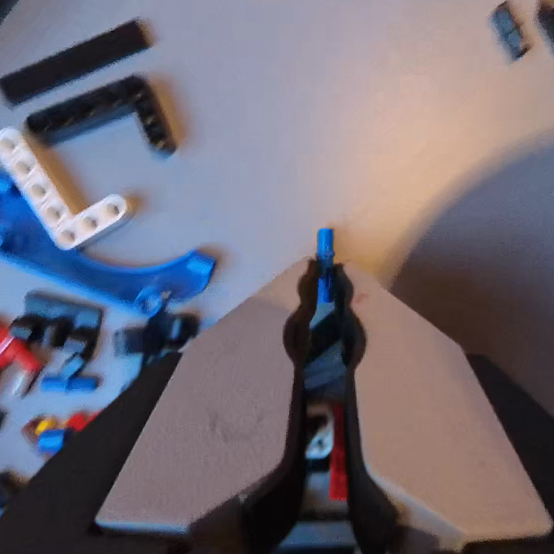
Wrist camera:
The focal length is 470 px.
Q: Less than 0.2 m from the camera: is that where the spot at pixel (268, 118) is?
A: Yes.
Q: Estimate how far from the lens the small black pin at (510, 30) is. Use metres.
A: About 0.144 m.
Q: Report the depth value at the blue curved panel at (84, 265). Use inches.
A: About 6.1 in.
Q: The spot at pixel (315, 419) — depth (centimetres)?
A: About 14.8 cm.
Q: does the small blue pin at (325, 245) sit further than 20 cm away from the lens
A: No.
